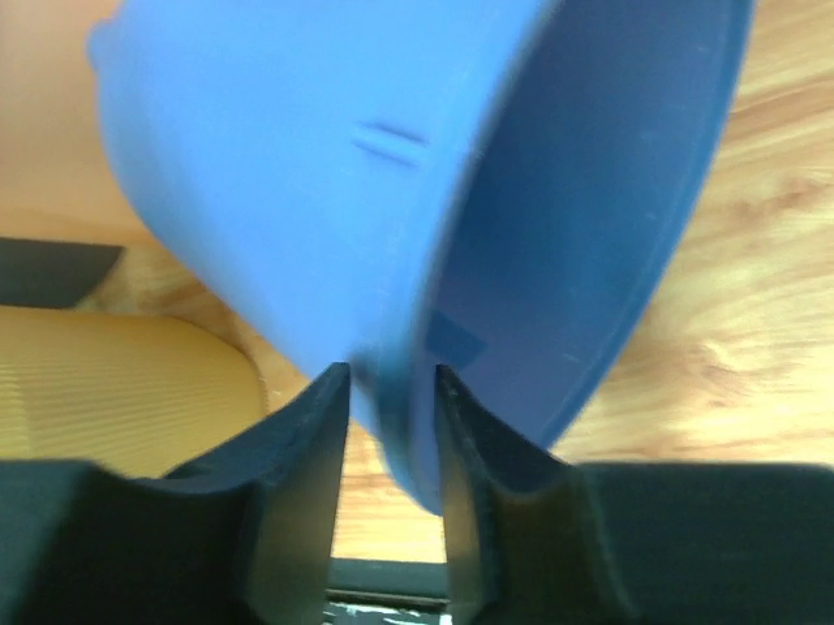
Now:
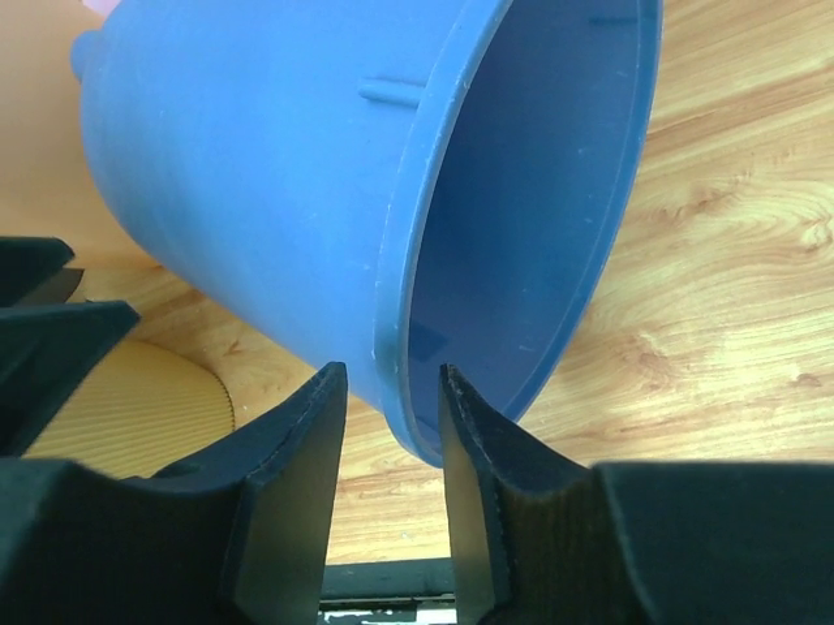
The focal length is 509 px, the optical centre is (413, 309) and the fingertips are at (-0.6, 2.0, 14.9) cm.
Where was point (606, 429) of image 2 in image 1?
[661, 446]
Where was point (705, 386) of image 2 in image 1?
[781, 407]
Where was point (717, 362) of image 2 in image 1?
[797, 382]
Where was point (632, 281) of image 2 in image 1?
[700, 284]
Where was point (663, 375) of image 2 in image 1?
[731, 392]
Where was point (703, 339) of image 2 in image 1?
[781, 354]
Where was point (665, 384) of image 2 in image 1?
[731, 402]
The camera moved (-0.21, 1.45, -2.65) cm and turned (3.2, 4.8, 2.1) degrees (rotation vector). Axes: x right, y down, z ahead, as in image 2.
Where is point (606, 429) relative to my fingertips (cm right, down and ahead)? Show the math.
Same point in image 1: (661, 446)
Lens distortion: small
With the camera's turn undone = (661, 446) rotated by (-3.2, -4.8, -2.1) degrees = (619, 463)
Disparity in y = 463 − 429 = 34 px
Pixels from centre = 463 − 309 = 154 px
Depth = (focal length × move down − pixels from centre × move ahead) / disparity = (509 × 1.45 − 154 × (-2.65)) / 34 = (738.05 − (-408.1)) / 34 = 1146.15 / 34 = 33.7 cm
Right of the camera = (x − centre x) × depth / focal length = (606 − 413) × 33.7 / 509 = 12.8 cm
Down from the camera = (y − centre y) × depth / focal length = (429 − 309) × 33.7 / 509 = 7.9 cm
Offset = (right, down, depth) − fingertips = (12.8, 7.9, 33.7) − (-0.6, 2.0, 14.9) = (13.4, 5.9, 18.8) cm
Would the fingertips close on that exact spot? no
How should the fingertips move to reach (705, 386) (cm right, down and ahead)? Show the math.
Same point in image 1: (781, 407)
Lens distortion: small
With the camera's turn undone = (781, 407) rotated by (-3.2, -4.8, -2.1) degrees = (727, 418)
Disparity in y = 418 − 386 = 32 px
Pixels from centre = 418 − 309 = 109 px
Depth = (focal length × move down − pixels from centre × move ahead) / disparity = (509 × 1.45 − 109 × (-2.65)) / 32 = (738.05 − (-288.85)) / 32 = 1026.9 / 32 = 32.1 cm
Right of the camera ≈ 18.6 cm
Down from the camera ≈ 4.9 cm
Offset = (right, down, depth) − fingertips = (18.6, 4.9, 32.1) − (-0.6, 2.0, 14.9) = (19.2, 2.9, 17.2) cm
Would the fingertips close on that exact spot? no
